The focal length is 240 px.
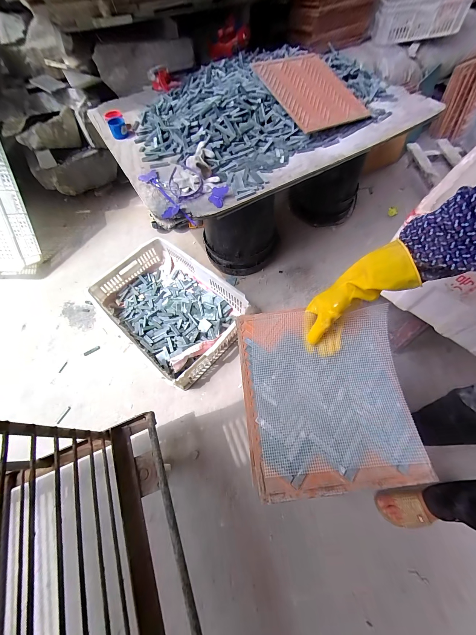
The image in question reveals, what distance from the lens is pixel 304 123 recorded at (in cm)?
78.6

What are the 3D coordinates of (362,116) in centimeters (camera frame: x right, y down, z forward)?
(44.2, -71.2, 85.0)

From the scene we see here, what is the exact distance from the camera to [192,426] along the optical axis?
84.9 centimetres

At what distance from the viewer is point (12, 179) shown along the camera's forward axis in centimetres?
94.5

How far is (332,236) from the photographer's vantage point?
124.1 cm

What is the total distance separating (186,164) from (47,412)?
96.1cm

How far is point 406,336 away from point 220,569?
35.71 inches

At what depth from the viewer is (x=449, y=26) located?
3.819ft

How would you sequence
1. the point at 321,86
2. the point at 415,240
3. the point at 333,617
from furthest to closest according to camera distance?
the point at 321,86 > the point at 333,617 > the point at 415,240

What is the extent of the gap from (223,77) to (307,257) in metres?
0.828

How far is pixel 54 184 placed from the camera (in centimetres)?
109.5

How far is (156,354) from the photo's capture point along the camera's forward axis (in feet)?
2.856

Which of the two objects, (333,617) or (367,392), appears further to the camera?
(333,617)

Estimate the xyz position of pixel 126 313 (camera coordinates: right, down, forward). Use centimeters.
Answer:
(-45.4, -1.8, 97.2)

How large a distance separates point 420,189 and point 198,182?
55.21 inches

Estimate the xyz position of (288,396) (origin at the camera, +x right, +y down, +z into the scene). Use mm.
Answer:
(100, 156, 475)

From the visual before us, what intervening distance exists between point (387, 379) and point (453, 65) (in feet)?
6.451

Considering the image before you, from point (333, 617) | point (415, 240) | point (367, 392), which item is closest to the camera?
point (415, 240)

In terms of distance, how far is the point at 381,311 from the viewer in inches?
18.92

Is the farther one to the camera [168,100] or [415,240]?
[168,100]

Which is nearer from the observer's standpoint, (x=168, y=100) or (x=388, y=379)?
(x=388, y=379)

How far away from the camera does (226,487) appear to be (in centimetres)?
76.0

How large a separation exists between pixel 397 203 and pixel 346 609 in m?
1.667
